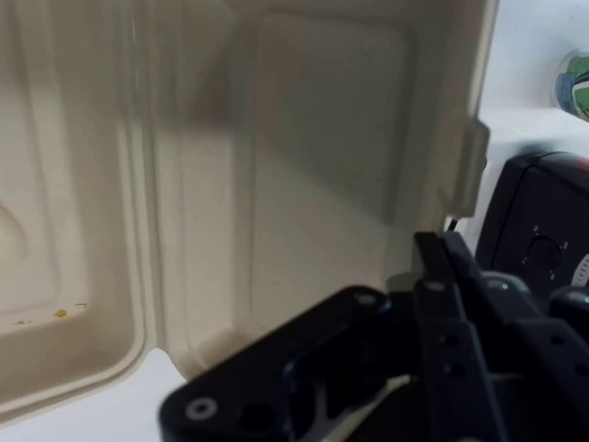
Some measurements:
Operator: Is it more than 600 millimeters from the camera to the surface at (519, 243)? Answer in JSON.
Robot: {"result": false}
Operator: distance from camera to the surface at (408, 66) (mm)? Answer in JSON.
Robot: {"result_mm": 179}
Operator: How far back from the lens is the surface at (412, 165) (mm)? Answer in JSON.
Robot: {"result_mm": 184}
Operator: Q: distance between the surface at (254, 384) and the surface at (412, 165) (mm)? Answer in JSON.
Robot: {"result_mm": 117}
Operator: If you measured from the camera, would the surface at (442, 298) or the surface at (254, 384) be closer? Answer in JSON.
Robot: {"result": "surface at (254, 384)"}
